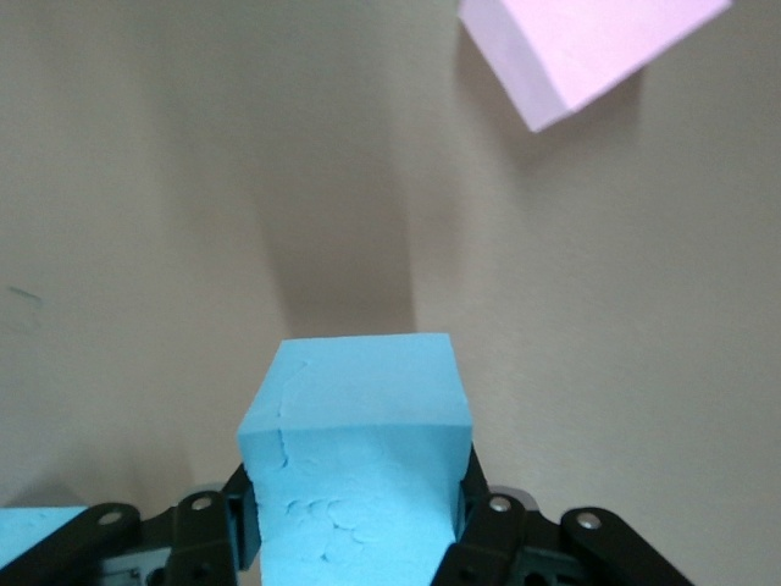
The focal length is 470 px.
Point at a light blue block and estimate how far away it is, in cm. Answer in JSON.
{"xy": [356, 427], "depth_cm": 11.5}
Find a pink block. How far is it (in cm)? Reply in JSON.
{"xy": [557, 54], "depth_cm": 15.7}
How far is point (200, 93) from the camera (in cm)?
22.8
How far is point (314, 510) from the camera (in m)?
0.12
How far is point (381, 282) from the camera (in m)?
0.24
